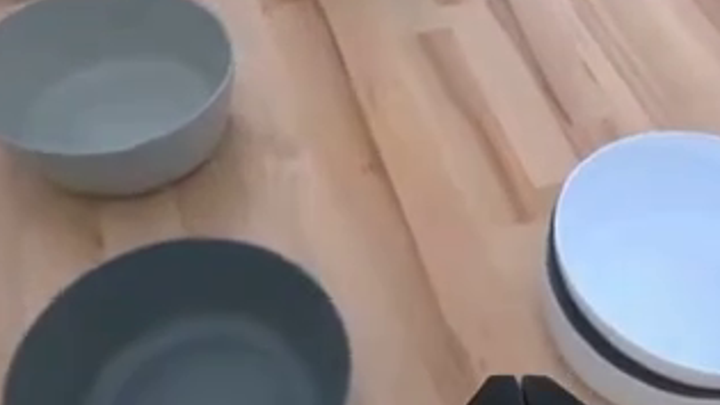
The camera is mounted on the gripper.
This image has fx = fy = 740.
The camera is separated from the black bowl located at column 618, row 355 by 13.8 inches.
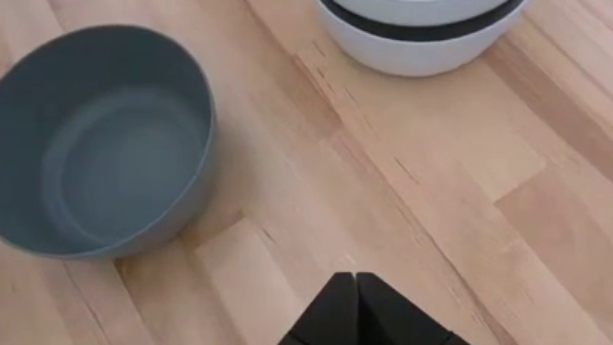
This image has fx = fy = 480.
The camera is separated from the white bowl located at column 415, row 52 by 12.2 inches.
